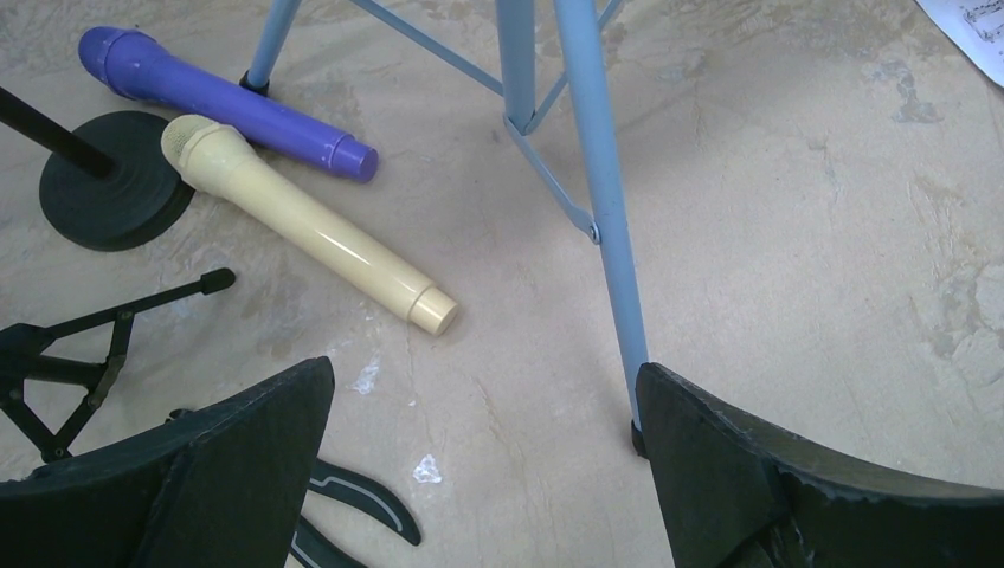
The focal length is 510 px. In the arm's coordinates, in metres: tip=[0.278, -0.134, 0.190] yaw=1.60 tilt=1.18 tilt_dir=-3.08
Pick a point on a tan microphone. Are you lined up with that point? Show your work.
Tan microphone: pixel (211, 154)
Going straight down, the gripper lands at: (517, 420)
Error right in the image ≈ -0.200 m
Error up in the image ≈ 0.166 m
Image right, in the arm's axes = (cos(yaw), sin(yaw)) = (cos(1.60), sin(1.60)) = (-0.029, 1.000)
Image up, in the arm's axes = (-sin(yaw), cos(yaw)) = (-1.000, -0.029)
Move = error right · image right + error up · image up = -0.200 · (-0.029, 1.000) + 0.166 · (-1.000, -0.029) = (-0.160, -0.205) m
New position = tip + move = (0.278, -0.134) + (-0.160, -0.205) = (0.118, -0.339) m
Length of the move = √((-0.160)² + (-0.205)²) = 0.260 m
Lined up (within 0.02 m)? 0.260 ≥ 0.02, so no
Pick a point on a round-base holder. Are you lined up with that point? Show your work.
Round-base holder: pixel (109, 212)
Going straight down, the gripper lands at: (517, 420)
Error right in the image ≈ -0.286 m
Error up in the image ≈ 0.138 m
Image right, in the arm's axes = (cos(yaw), sin(yaw)) = (cos(1.60), sin(1.60)) = (-0.029, 1.000)
Image up, in the arm's axes = (-sin(yaw), cos(yaw)) = (-1.000, -0.029)
Move = error right · image right + error up · image up = -0.286 · (-0.029, 1.000) + 0.138 · (-1.000, -0.029) = (-0.130, -0.290) m
New position = tip + move = (0.278, -0.134) + (-0.130, -0.290) = (0.148, -0.424) m
Length of the move = √((-0.130)² + (-0.290)²) = 0.318 m
Lined up (within 0.02 m)? 0.318 ≥ 0.02, so no
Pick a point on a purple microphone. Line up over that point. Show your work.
Purple microphone: pixel (123, 58)
Going straight down, the gripper lands at: (517, 420)
Error right in the image ≈ -0.278 m
Error up in the image ≈ 0.244 m
Image right, in the arm's axes = (cos(yaw), sin(yaw)) = (cos(1.60), sin(1.60)) = (-0.029, 1.000)
Image up, in the arm's axes = (-sin(yaw), cos(yaw)) = (-1.000, -0.029)
Move = error right · image right + error up · image up = -0.278 · (-0.029, 1.000) + 0.244 · (-1.000, -0.029) = (-0.236, -0.285) m
New position = tip + move = (0.278, -0.134) + (-0.236, -0.285) = (0.042, -0.419) m
Length of the move = √((-0.236)² + (-0.285)²) = 0.370 m
Lined up before the move (within 0.02 m)? 0.370 ≥ 0.02, so no
